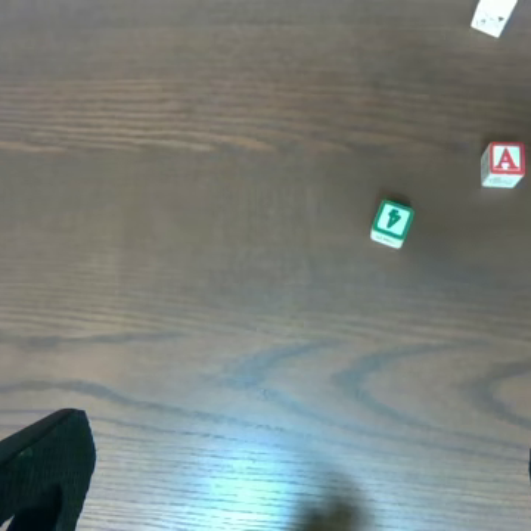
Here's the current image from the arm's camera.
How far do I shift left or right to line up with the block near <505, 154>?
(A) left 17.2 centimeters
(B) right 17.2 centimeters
B
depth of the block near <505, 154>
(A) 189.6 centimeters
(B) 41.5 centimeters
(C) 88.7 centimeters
B
